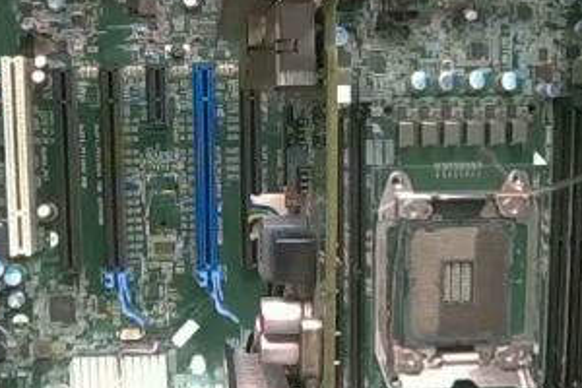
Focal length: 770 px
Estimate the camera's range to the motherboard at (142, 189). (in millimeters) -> 343 mm
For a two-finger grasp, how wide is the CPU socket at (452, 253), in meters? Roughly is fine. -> 0.08 m
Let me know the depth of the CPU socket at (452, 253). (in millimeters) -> 351 mm
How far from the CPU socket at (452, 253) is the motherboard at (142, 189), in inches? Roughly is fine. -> 6 in
